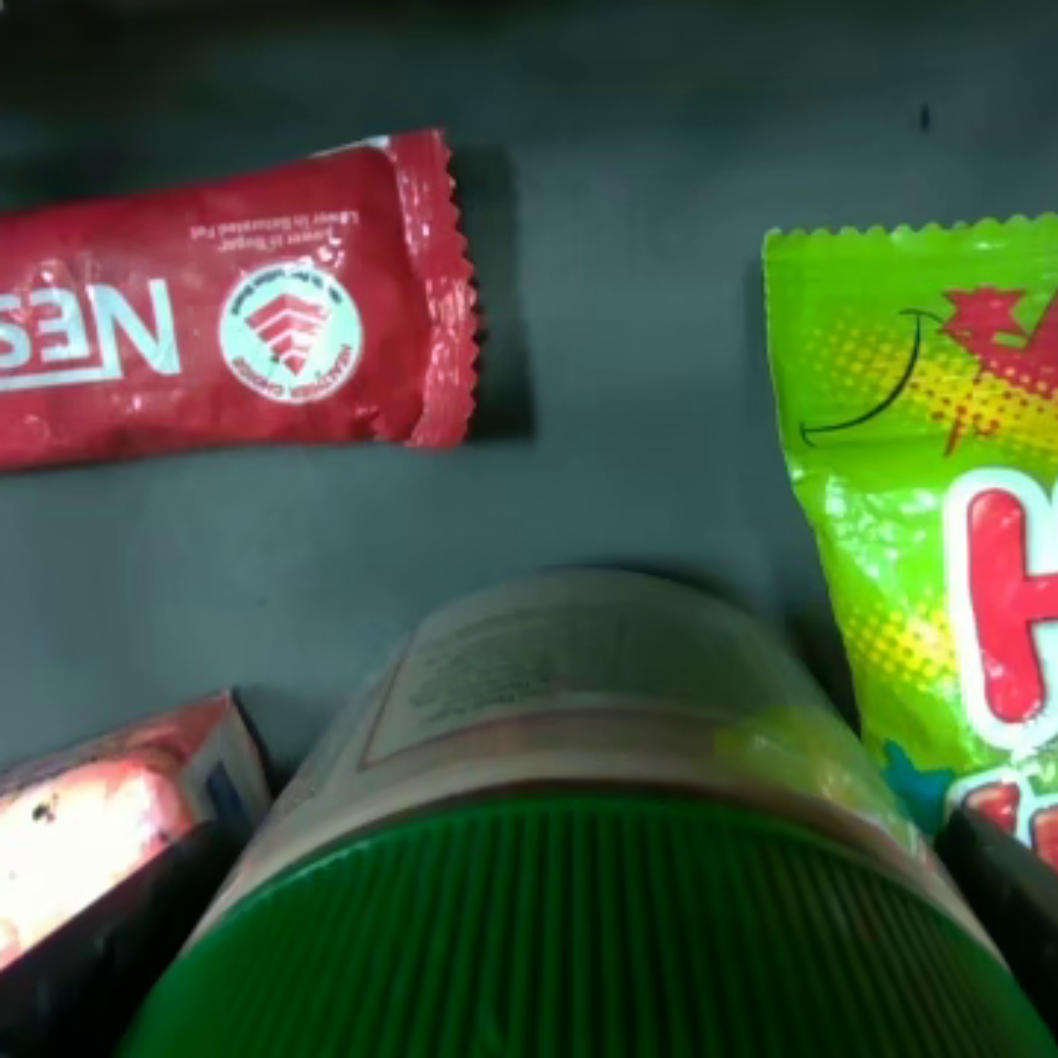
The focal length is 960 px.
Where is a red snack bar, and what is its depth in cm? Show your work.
Location: (239, 310)
Endpoints: (49, 210), (69, 459)
Apparent size = √((69 − 49)² + (459 − 210)²) = 250 px
Real size ≈ 2.7 cm
Distance from the camera = focal length × real size / apparent size = 960 × 2.7 / 250 = 10.4 cm
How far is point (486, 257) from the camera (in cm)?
11.0
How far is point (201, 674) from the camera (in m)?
0.120
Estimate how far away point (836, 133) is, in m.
0.106
